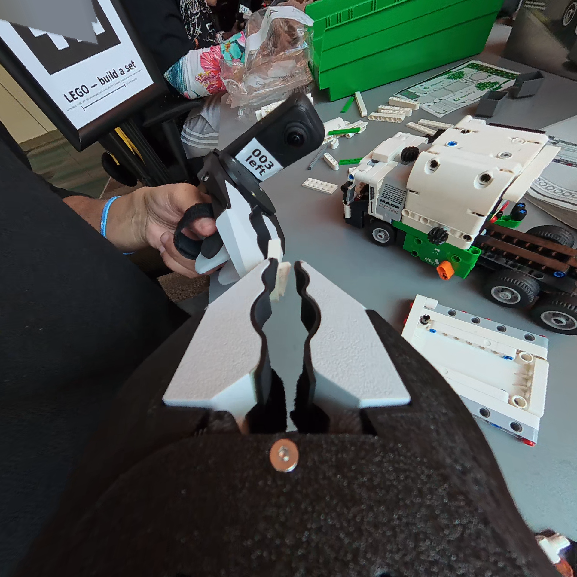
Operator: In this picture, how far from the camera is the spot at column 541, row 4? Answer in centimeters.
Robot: Roughly 32.9 centimeters.
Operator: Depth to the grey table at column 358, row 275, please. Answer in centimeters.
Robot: Maybe 24.3 centimeters.
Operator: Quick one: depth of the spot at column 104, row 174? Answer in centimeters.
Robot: Approximately 229.7 centimeters.
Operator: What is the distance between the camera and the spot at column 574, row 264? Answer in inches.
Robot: 6.6 inches or so.
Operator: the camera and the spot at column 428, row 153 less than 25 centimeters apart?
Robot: Yep.
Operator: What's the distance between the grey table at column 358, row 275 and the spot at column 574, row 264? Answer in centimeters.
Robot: Around 14.8 centimeters.
